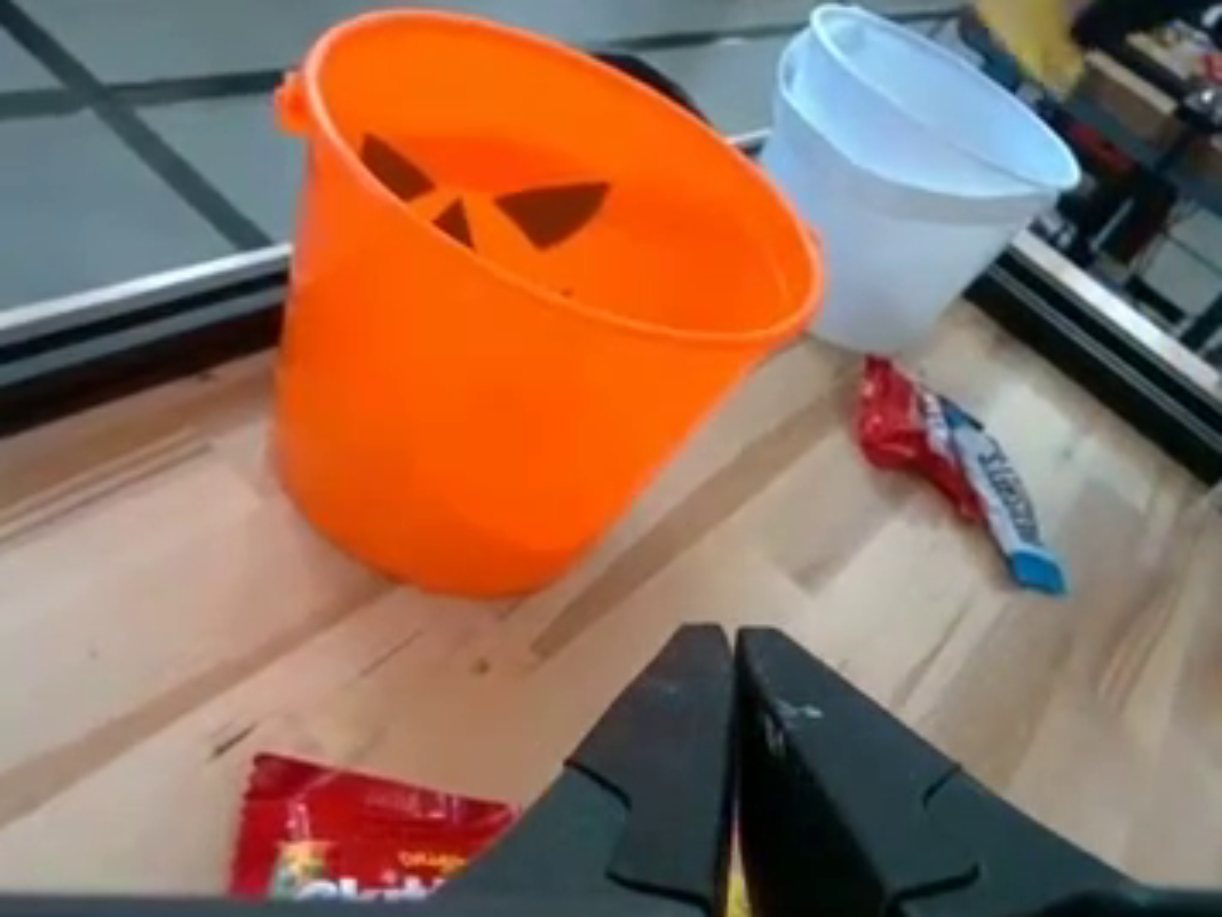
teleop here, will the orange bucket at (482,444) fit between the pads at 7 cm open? No.
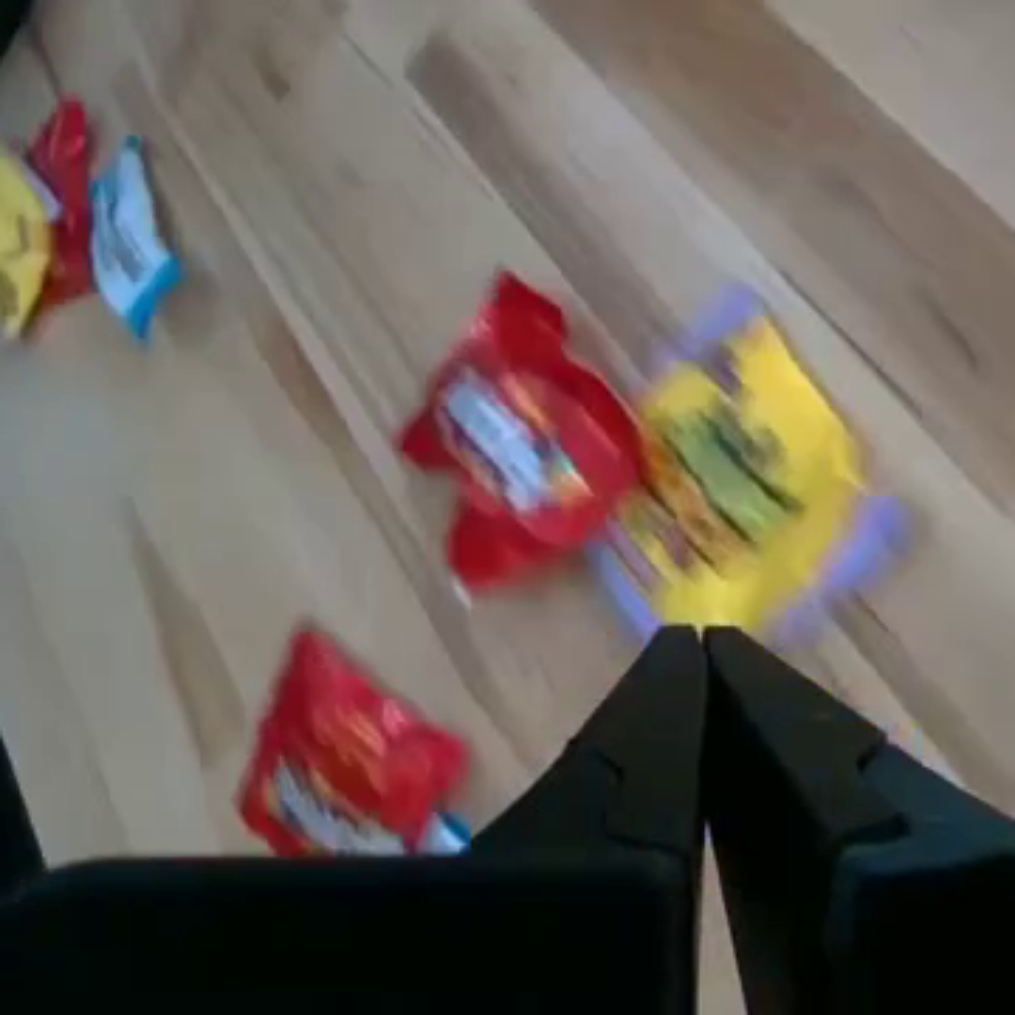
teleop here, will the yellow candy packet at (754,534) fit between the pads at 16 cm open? Yes.
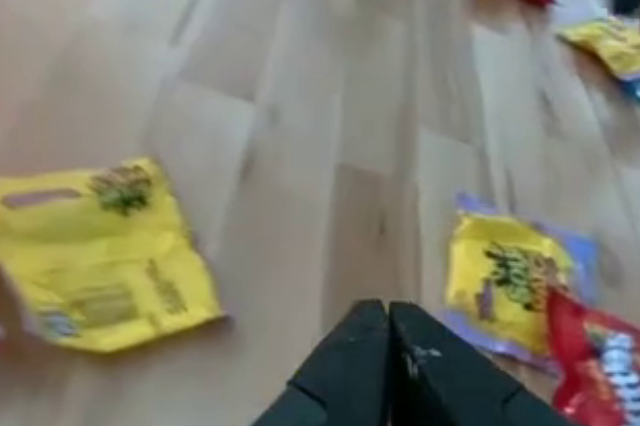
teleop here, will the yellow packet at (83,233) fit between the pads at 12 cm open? Yes.
